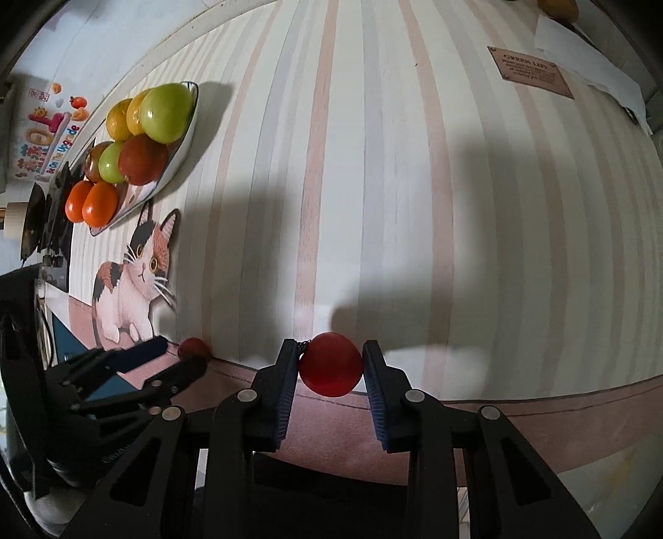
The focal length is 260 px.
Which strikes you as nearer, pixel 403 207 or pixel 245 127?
pixel 403 207

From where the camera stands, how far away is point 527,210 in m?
0.117

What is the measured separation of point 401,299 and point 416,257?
25 mm

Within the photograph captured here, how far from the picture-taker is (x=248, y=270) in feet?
0.577

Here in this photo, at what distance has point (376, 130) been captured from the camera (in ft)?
0.487

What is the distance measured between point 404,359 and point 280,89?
233mm

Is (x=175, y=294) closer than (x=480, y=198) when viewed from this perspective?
No

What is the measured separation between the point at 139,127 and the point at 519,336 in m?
0.371

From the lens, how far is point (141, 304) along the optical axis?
22.5cm

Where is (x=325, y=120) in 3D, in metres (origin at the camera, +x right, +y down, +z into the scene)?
(-0.003, -0.117, 0.160)

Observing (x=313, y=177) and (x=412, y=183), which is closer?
(x=412, y=183)

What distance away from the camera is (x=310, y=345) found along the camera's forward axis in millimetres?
119

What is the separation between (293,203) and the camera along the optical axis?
166 millimetres

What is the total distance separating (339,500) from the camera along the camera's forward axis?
0.478ft

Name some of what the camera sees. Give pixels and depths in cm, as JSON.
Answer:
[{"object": "cherry tomato", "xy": [330, 364], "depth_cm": 11.2}]

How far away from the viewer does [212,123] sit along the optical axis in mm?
200

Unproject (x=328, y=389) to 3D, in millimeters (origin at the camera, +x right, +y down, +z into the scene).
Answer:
(-1, 51, 115)

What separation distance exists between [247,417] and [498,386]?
0.138 meters
